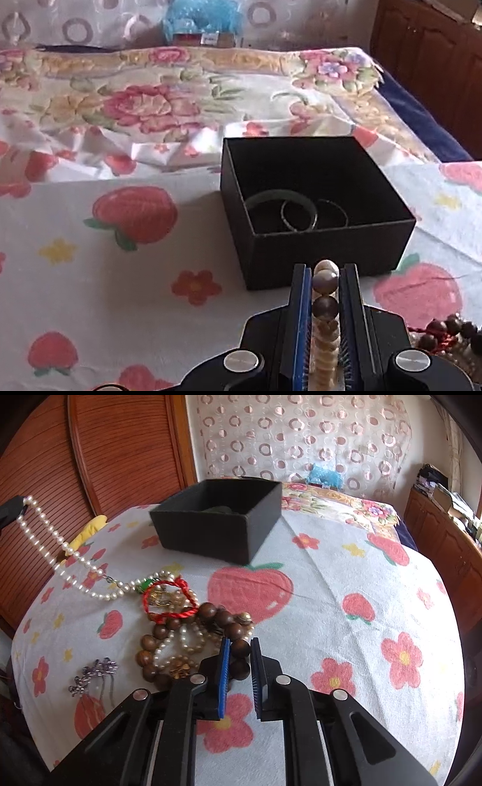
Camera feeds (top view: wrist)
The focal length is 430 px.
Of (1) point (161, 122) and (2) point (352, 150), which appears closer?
(2) point (352, 150)

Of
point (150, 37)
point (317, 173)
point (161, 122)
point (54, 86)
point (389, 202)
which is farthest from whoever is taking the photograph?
point (150, 37)

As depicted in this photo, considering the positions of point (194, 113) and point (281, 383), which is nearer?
point (281, 383)

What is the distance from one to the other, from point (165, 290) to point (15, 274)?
0.403 ft

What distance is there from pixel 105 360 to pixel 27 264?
110 millimetres

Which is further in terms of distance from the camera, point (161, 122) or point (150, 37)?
point (150, 37)

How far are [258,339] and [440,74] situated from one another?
77.73 inches

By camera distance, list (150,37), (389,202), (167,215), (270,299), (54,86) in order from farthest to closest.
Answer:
(150,37)
(54,86)
(167,215)
(389,202)
(270,299)

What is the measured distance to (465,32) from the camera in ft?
5.112

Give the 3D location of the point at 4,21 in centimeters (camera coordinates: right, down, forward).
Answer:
(-120.9, -80.3, 176.1)

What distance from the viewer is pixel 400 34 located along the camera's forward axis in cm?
201.2

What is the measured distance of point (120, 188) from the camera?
1.303 ft

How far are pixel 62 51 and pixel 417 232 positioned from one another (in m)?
1.325

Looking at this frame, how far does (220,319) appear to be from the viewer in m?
0.291

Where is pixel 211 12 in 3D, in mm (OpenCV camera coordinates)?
(-170, -880, 1960)

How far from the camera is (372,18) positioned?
2.196 m

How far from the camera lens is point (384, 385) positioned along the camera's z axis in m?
0.076

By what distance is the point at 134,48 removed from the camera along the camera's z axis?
2032 mm

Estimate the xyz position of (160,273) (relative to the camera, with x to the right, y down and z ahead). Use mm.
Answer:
(-62, 59, 320)

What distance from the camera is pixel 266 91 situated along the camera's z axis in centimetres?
125.9

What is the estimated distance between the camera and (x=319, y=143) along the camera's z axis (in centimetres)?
39.2

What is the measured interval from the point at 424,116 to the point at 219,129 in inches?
25.74

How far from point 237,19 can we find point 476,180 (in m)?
1.738
